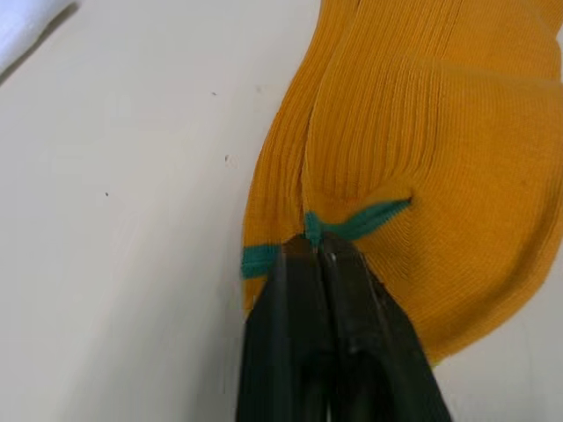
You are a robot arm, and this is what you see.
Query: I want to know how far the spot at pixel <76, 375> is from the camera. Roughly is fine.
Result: ~0.10 m
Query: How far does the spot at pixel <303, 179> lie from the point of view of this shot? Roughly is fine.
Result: ~0.11 m
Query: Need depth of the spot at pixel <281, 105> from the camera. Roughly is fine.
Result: ~0.13 m
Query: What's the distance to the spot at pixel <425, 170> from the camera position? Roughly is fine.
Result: ~0.11 m
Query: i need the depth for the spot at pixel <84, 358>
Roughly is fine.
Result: ~0.10 m
